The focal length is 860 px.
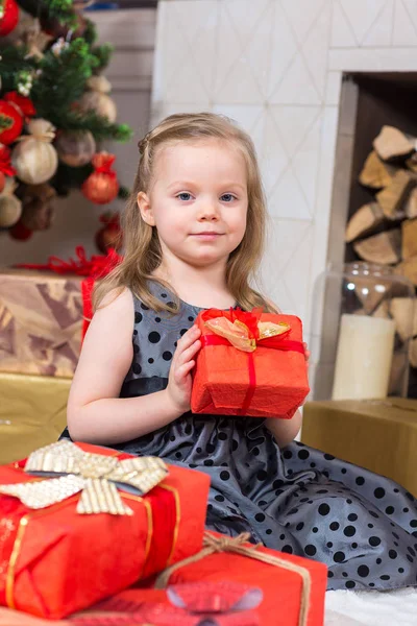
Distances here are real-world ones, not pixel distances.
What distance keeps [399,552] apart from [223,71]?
1546 mm

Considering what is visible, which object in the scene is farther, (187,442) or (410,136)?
(410,136)

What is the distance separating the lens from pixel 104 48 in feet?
7.96

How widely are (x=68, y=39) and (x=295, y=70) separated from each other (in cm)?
62

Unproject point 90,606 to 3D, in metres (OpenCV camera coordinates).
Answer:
(-0.11, 0.27, 0.79)

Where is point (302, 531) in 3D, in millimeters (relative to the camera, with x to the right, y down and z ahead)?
(140, 325, 1282)

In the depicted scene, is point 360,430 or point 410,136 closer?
point 360,430

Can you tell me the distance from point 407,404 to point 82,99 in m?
1.20

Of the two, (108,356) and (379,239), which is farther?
(379,239)

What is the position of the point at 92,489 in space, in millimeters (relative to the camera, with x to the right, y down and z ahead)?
(-112, 171, 834)

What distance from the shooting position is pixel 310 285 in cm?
230

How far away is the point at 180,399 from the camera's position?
1223mm

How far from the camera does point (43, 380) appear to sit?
191 cm

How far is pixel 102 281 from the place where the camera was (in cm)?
143

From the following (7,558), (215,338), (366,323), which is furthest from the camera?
(366,323)

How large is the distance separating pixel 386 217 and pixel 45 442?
108cm

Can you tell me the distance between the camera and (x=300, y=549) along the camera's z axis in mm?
1255

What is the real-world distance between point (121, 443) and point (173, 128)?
1.66 feet

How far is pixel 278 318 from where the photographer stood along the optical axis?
124 cm

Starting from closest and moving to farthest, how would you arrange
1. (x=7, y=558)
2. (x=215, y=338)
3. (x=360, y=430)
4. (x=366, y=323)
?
(x=7, y=558), (x=215, y=338), (x=360, y=430), (x=366, y=323)

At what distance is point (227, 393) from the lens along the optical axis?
116 centimetres

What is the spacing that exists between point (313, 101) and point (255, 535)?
4.60ft

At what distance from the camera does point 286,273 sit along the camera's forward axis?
91.6 inches
